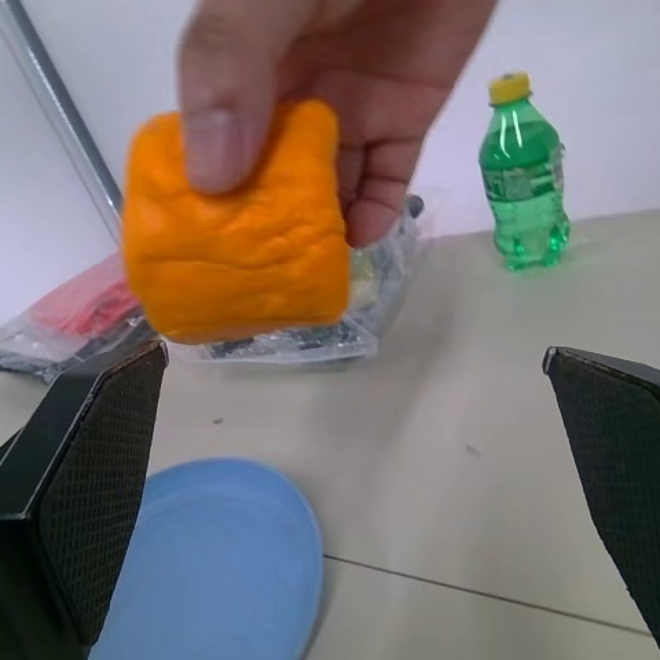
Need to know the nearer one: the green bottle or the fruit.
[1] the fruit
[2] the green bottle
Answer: 1
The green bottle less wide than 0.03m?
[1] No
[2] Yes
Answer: 1
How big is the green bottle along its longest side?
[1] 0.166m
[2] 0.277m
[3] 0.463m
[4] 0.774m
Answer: 1
